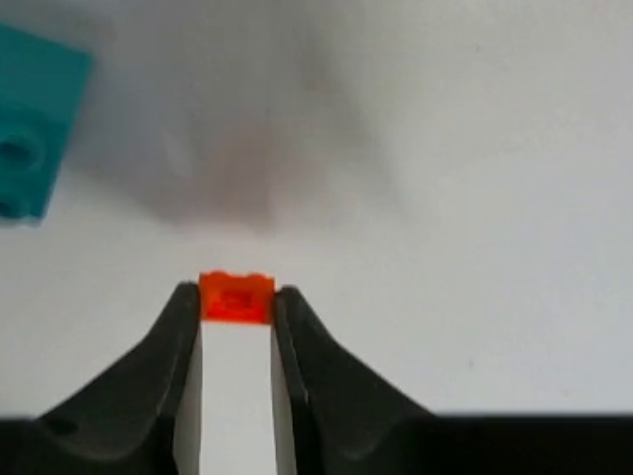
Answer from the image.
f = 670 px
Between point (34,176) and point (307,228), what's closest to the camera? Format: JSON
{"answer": "point (34,176)"}
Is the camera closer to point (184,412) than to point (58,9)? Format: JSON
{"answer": true}
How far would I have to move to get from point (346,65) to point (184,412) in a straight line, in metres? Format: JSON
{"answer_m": 0.072}
